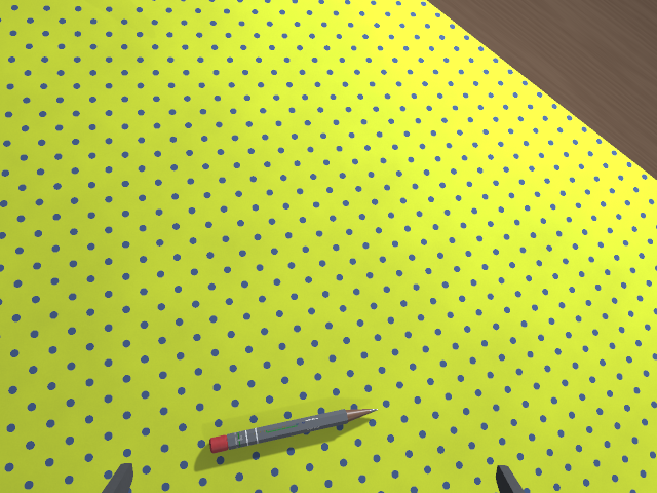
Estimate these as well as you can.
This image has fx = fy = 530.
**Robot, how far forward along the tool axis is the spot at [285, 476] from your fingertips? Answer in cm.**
13.2 cm

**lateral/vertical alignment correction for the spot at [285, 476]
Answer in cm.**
left by 2.0 cm and down by 12.8 cm

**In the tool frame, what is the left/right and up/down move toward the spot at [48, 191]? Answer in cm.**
left by 17.5 cm and up by 2.7 cm

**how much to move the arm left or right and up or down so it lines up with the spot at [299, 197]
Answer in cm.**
left by 1.4 cm and up by 1.6 cm

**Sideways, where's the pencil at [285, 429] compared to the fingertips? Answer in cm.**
left by 2.0 cm

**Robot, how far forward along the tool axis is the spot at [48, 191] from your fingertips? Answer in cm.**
21.8 cm

